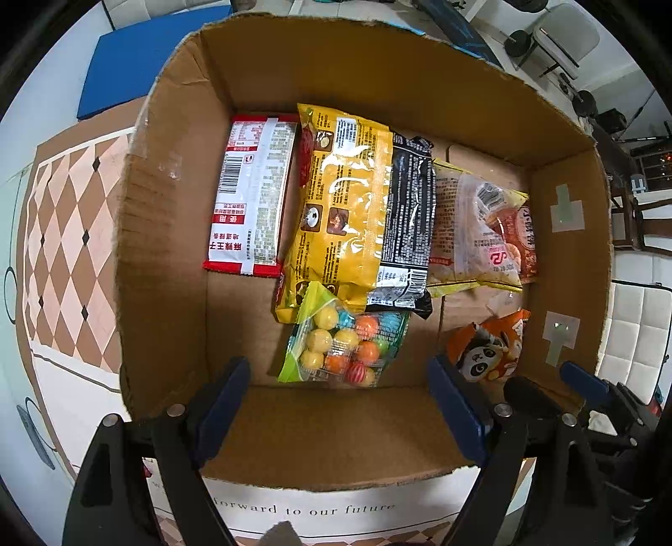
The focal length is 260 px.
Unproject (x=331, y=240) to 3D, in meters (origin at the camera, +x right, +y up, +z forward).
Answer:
(-0.004, 0.028, 0.161)

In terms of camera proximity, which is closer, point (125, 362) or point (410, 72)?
point (125, 362)

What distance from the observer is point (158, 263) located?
11.8 cm

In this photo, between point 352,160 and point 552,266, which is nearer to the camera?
point 352,160

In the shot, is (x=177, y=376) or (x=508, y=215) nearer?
(x=177, y=376)

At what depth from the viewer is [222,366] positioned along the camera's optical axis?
0.193 meters

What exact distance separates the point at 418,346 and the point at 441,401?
0.123 meters

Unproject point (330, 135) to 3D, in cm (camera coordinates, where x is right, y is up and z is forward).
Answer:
(-0.5, 10.0, 15.2)

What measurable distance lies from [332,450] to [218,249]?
15.8 centimetres

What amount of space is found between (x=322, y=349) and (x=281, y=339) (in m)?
0.041

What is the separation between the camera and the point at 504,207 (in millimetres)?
172

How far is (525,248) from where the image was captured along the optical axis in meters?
0.205

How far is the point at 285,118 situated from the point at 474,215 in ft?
0.540

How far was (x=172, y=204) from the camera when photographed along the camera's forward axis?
12.4 cm

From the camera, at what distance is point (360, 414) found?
16.9cm

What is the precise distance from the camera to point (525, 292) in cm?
22.7

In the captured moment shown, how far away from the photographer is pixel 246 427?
139 millimetres
